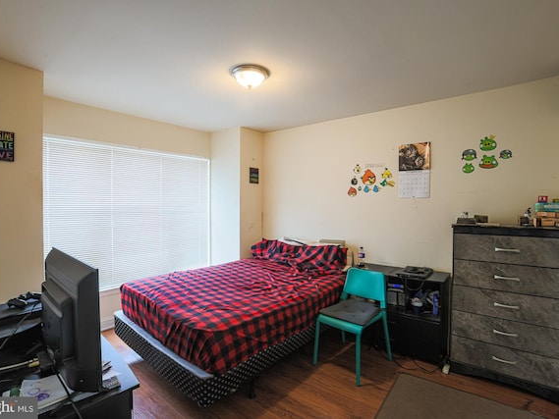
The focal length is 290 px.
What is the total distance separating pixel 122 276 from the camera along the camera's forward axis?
3.59 m

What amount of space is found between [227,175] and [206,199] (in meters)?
0.56

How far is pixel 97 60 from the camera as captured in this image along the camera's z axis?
219 centimetres

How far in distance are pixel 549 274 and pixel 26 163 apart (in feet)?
13.2

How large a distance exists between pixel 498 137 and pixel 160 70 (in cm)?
297

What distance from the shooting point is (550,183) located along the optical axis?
7.79ft

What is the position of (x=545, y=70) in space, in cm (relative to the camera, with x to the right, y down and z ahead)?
(207, -108, 223)

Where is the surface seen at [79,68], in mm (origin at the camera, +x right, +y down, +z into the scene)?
(-1578, -1115, 2320)

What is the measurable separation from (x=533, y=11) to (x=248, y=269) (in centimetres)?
315

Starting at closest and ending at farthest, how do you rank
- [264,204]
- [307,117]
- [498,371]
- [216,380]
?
[216,380] → [498,371] → [307,117] → [264,204]

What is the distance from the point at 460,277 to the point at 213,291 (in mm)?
2109

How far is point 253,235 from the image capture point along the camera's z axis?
4.33m

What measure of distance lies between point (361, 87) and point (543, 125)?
154 centimetres

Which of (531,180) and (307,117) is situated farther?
(307,117)

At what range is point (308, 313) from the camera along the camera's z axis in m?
2.55

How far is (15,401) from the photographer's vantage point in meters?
0.72

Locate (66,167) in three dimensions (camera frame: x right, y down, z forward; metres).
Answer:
(-2.26, -0.45, 3.13)

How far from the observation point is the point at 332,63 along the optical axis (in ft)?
7.16

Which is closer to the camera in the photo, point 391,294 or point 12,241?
point 12,241

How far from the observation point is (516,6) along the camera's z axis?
1.53 meters

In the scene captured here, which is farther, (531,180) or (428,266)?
(428,266)

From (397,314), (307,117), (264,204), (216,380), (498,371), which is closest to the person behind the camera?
(216,380)

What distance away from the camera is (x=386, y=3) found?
152 centimetres
